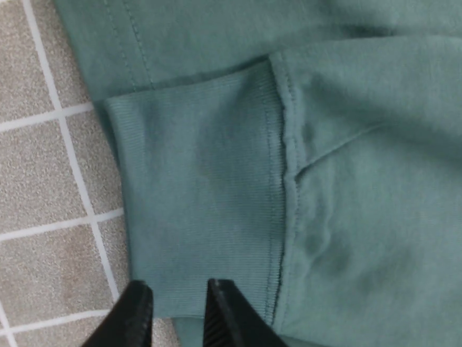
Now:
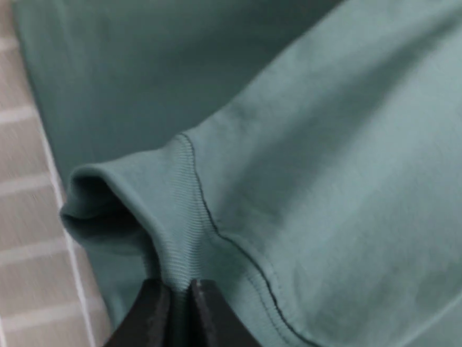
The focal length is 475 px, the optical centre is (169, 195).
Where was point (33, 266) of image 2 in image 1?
out of view
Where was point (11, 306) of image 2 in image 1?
out of view
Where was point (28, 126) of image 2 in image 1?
out of view
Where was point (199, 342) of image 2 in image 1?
on the gripper
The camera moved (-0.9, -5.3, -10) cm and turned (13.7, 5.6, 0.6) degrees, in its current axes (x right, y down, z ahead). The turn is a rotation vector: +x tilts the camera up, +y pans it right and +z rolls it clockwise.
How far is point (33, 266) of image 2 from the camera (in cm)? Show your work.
In image 1: out of view, so can't triangulate
Estimated depth: about 25.6 cm
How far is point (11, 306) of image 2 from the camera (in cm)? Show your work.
In image 1: out of view, so can't triangulate
Estimated depth: about 25.8 cm
